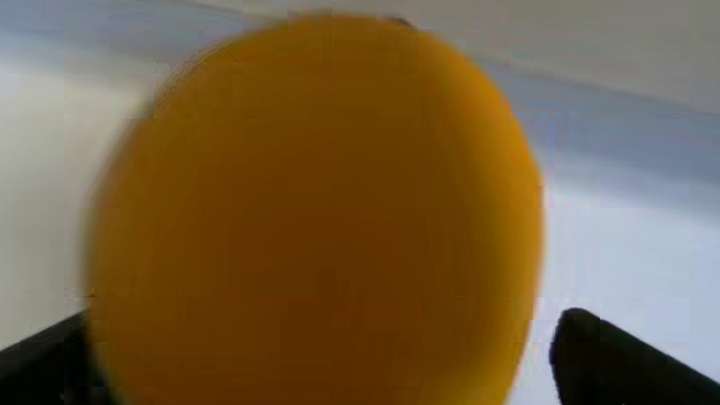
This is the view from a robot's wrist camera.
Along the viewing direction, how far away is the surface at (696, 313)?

~185 millimeters

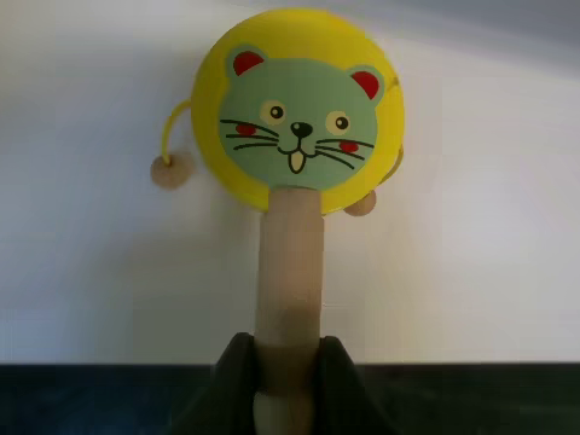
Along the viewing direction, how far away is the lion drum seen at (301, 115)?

~85 millimeters

